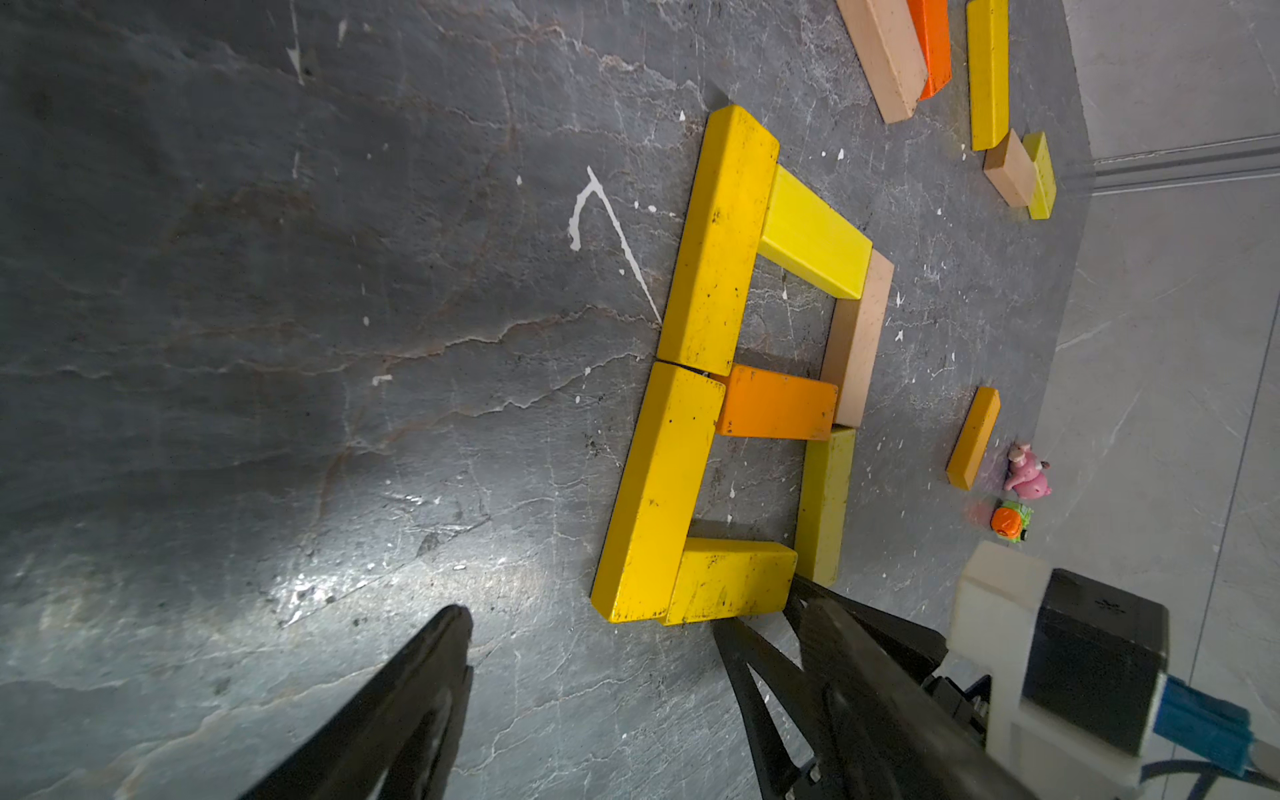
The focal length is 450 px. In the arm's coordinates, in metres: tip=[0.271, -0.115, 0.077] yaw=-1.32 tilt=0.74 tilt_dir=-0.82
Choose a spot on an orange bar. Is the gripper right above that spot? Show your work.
Orange bar: pixel (775, 407)
Going straight down, the gripper lands at: (512, 523)
Gap right in the image ≈ 0.119 m
Gap up in the image ≈ 0.024 m
Image right, in the arm's axes = (cos(yaw), sin(yaw)) = (cos(-1.32), sin(-1.32)) = (0.248, -0.969)
Image up, in the arm's axes = (-sin(yaw), cos(yaw)) = (0.969, 0.248)
Move = gap right × image right + gap up × image up = 0.119 × (0.248, -0.969) + 0.024 × (0.969, 0.248) = (0.053, -0.109) m
New position = tip + move = (0.271, -0.115) + (0.053, -0.109) = (0.324, -0.224) m
Length of the move = √(0.053² + (-0.109)²) = 0.121 m
Lined up (within 0.02 m)? 0.121 ≥ 0.02, so no
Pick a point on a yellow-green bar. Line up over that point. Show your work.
Yellow-green bar: pixel (811, 240)
Going straight down, the gripper lands at: (512, 523)
Gap right in the image ≈ 0.136 m
Gap up in the image ≈ 0.094 m
Image right, in the arm's axes = (cos(yaw), sin(yaw)) = (cos(-1.32), sin(-1.32)) = (0.248, -0.969)
Image up, in the arm's axes = (-sin(yaw), cos(yaw)) = (0.969, 0.248)
Move = gap right × image right + gap up × image up = 0.136 × (0.248, -0.969) + 0.094 × (0.969, 0.248) = (0.125, -0.108) m
New position = tip + move = (0.271, -0.115) + (0.125, -0.108) = (0.396, -0.223) m
Length of the move = √(0.125² + (-0.108)²) = 0.165 m
Lined up before the move (within 0.02 m)? 0.165 ≥ 0.02, so no
